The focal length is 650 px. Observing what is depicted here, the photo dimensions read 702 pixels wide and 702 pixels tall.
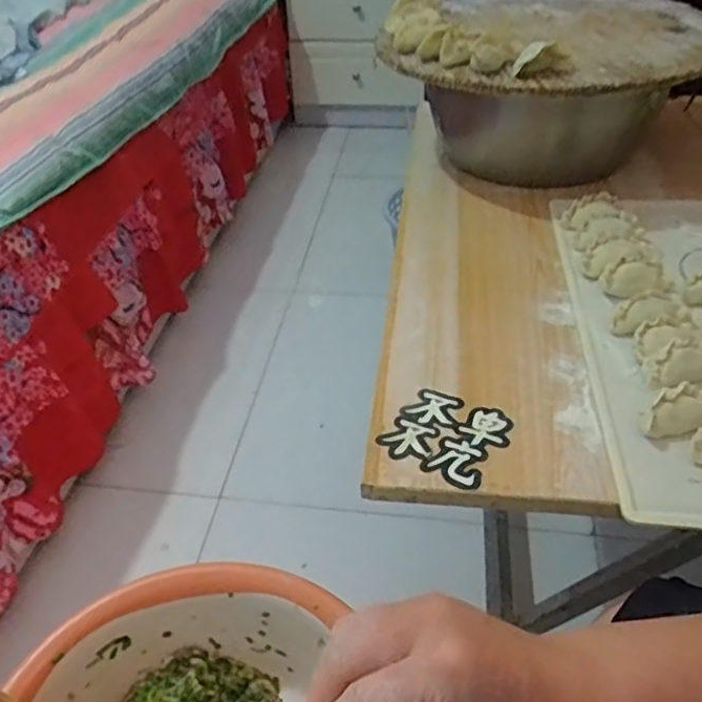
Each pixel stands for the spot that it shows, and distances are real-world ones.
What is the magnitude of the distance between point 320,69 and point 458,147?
164.1cm

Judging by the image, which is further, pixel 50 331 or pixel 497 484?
pixel 50 331

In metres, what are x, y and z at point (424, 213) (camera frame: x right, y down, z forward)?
(0.076, -0.142, 0.687)

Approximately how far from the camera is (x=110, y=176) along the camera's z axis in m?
1.12

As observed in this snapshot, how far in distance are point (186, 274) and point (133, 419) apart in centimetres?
36.2

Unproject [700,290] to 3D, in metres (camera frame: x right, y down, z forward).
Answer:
(0.282, -0.048, 0.531)

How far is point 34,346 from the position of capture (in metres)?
0.90

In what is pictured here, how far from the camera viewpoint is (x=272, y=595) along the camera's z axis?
1.600 ft

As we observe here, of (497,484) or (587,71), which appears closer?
(497,484)

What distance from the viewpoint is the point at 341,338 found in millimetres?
1370

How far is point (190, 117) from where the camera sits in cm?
144.2

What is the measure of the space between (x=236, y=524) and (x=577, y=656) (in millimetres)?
798

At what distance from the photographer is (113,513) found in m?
1.06

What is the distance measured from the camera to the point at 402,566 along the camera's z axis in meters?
0.91

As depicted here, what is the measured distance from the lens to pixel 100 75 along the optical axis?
120.4 cm

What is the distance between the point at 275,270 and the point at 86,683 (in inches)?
50.97

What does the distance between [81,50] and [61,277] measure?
22.73 inches

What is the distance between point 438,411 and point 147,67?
1131mm

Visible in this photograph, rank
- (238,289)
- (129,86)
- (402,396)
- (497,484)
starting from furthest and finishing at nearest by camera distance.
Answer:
(238,289)
(129,86)
(402,396)
(497,484)

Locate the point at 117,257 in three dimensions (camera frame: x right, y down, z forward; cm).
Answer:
(-40.7, -16.0, 112.7)

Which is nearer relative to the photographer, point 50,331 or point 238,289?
point 50,331

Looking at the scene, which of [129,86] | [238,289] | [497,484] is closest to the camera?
[497,484]

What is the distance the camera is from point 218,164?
1582 mm
